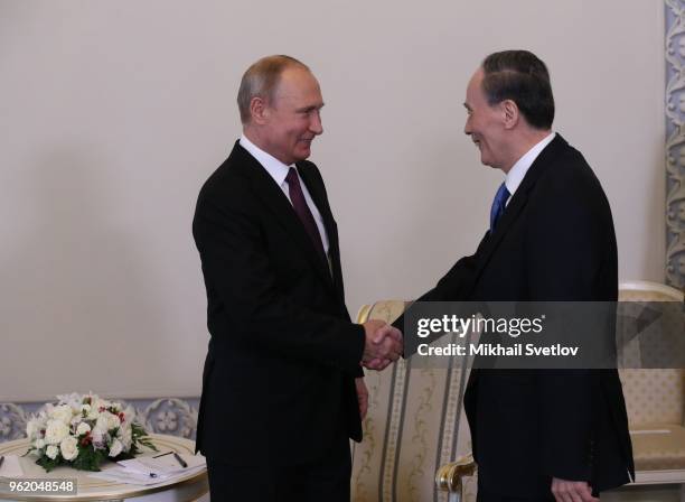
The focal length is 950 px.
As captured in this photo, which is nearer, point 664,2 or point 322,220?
point 322,220

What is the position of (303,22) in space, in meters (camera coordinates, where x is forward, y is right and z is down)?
(4.44, -0.18, -1.06)

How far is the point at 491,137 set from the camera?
8.39 feet

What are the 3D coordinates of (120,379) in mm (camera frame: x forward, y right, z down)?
(4461, -1040, 600)

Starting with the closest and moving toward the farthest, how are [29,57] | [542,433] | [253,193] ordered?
[542,433]
[253,193]
[29,57]

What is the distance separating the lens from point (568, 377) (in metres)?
2.21

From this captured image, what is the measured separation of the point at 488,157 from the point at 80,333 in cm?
252

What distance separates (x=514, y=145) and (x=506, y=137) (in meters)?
0.03

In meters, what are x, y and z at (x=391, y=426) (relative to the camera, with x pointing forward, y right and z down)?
(3.46, 0.18, 0.64)

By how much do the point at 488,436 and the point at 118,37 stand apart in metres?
2.79

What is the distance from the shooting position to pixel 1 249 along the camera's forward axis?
4.34 metres

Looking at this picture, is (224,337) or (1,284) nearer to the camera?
(224,337)

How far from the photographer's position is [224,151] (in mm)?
4434

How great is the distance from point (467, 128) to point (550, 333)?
674 mm

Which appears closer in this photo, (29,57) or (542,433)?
(542,433)

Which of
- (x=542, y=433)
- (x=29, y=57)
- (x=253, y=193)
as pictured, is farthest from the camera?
(x=29, y=57)

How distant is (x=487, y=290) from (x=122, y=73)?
8.37 ft

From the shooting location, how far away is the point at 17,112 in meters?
4.33

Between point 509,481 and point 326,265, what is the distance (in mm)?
800

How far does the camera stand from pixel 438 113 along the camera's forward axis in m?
4.51

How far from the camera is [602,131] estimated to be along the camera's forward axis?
4.63 m

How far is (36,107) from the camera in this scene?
4.34m

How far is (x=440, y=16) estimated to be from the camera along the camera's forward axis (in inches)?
178
